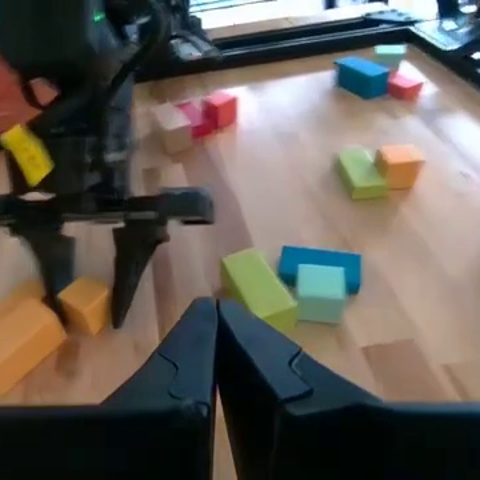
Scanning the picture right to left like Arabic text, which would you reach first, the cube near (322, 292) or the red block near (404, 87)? The red block.
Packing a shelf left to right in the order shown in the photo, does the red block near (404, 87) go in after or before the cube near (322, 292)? After.
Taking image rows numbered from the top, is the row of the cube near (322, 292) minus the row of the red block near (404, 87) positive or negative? Positive.
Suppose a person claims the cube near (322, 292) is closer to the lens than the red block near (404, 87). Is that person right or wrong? Right.
